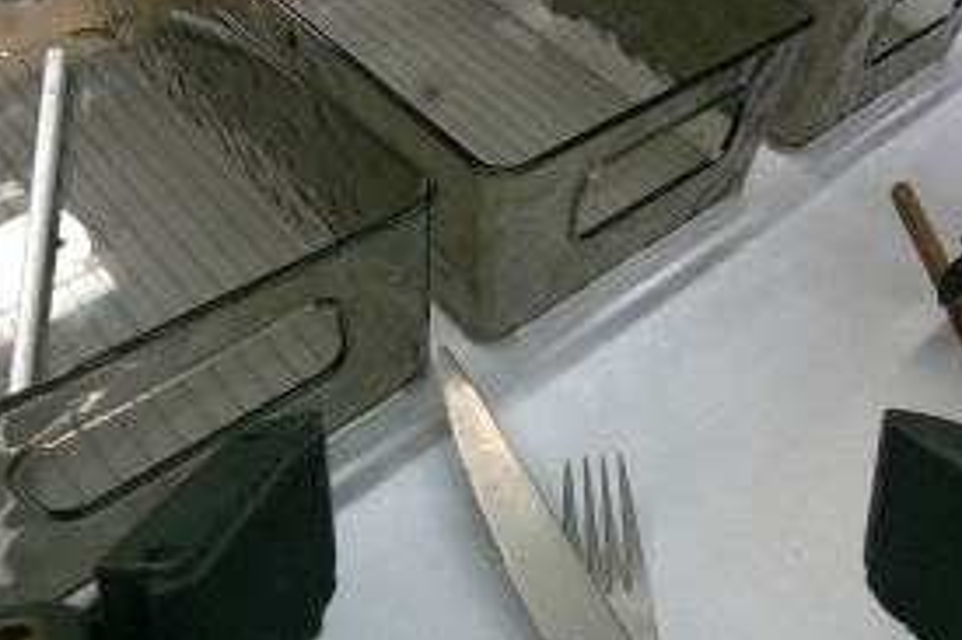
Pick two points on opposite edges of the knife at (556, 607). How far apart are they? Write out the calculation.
Actual size ≈ 1.8 cm
Edge pixels: (536, 620), (592, 585)
Size in the image = √((592 - 536)² + (620 - 585)²) = 66 px
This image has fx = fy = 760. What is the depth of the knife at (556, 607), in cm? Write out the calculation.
Depth = focal length · actual size / size in the image = 760 · 1.8 / 66 = 20.7 cm
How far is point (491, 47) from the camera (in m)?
0.37
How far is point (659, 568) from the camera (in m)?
0.23
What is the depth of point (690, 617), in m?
0.22
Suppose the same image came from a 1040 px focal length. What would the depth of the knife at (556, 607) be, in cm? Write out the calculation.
Depth = focal length · actual size / size in the image = 1040 · 1.8 / 66 = 28.4 cm
